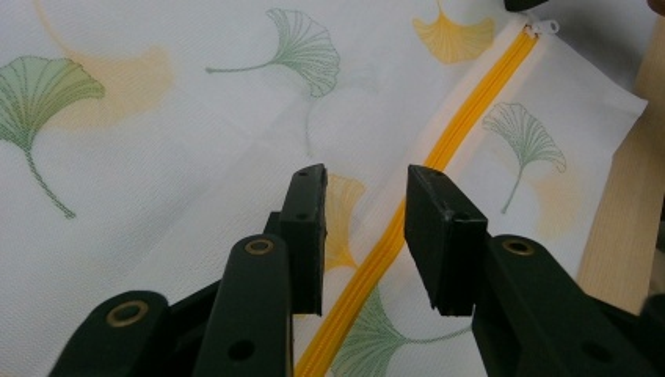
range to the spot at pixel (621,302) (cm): 20
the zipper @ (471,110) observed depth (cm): 18
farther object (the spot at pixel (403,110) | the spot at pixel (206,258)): spot at pixel (403,110)
